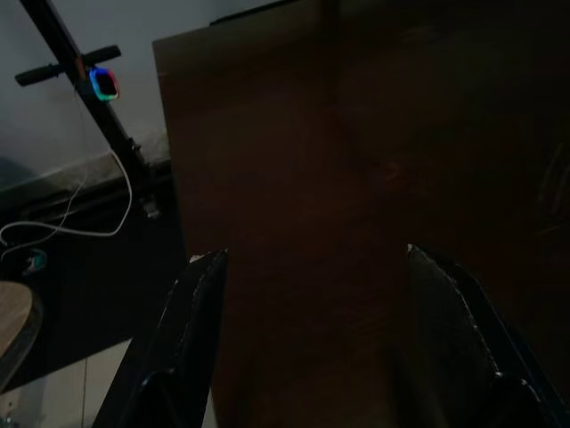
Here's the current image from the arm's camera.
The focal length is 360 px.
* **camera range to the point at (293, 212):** 243 millimeters
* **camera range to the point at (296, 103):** 353 millimeters
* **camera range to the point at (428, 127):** 286 millimeters
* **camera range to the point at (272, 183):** 269 millimeters
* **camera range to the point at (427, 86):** 334 millimeters
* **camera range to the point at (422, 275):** 103 millimeters
